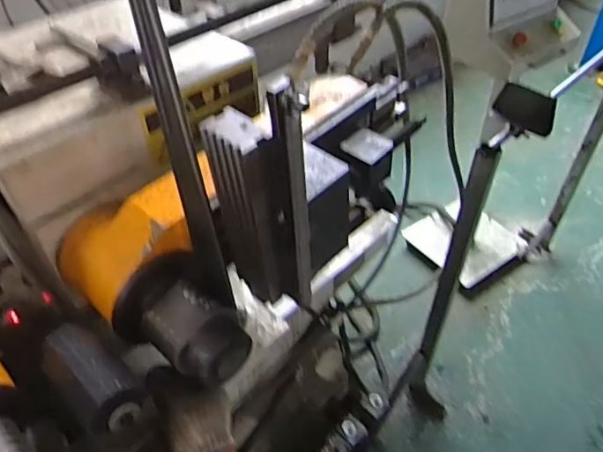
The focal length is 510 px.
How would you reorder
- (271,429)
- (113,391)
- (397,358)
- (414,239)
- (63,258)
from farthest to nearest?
1. (414,239)
2. (397,358)
3. (271,429)
4. (63,258)
5. (113,391)

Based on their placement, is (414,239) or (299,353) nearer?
(299,353)

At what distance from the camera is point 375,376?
1837 mm

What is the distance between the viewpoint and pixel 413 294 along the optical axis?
1.997m

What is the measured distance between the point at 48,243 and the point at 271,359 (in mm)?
896

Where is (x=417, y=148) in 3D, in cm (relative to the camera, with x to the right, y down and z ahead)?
(53.8, -36.0, 237.2)

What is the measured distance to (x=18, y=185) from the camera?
58.2cm

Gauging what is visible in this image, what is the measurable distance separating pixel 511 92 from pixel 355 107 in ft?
2.074

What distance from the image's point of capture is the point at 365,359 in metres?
1.869

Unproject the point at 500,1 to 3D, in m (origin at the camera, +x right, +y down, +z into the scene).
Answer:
(0.590, -0.668, 1.516)

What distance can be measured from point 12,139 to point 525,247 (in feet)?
6.850

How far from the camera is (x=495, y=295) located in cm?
214.4

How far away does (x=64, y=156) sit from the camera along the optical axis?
60.2 cm

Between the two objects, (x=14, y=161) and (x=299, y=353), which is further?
(x=299, y=353)

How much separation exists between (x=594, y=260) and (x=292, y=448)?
1.637 m

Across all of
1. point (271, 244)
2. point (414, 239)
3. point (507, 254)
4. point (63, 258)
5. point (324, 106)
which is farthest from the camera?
point (414, 239)

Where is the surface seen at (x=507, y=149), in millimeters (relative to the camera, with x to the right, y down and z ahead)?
(1022, -381, 2534)

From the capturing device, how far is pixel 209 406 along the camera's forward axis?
1.915 ft

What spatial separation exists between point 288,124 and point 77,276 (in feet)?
1.150

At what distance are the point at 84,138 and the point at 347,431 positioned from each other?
1133 millimetres

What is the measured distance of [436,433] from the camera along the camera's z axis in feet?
5.511

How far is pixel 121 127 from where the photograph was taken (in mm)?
641

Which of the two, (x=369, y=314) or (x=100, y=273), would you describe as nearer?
(x=100, y=273)
